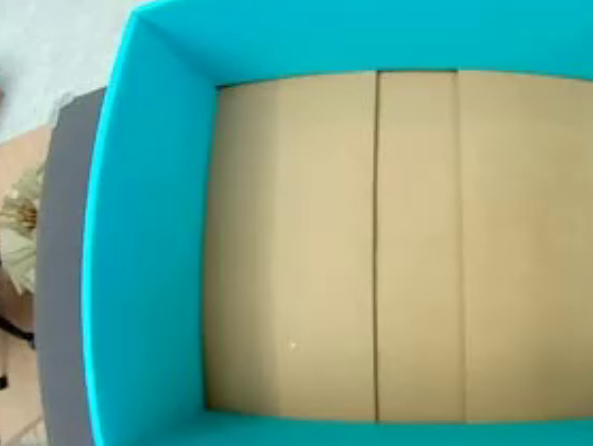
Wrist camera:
Q: The point at 263,370 and the point at 502,429: distance? Use inches.
A: The distance is about 7 inches.
Q: Is it the point at 500,395 or the point at 263,370 that's farther from the camera?
A: The more distant is the point at 263,370.
Q: How far is the point at 502,28 located from the point at 391,329? Use inches.
A: 9 inches or so.
Q: How far is the point at 103,154 from me, looking through this camera? Use inches.
A: The point at 103,154 sits about 10 inches away.
Q: Checking: how far is the point at 545,124 from the point at 103,154? Use inches.
A: Estimated: 12 inches.
Q: Is it the point at 545,124 or the point at 502,429 that's closer to the camera?
A: Should be the point at 502,429.
Q: Need depth of the point at 502,28 from the camera. Use inches.
A: Around 11 inches.
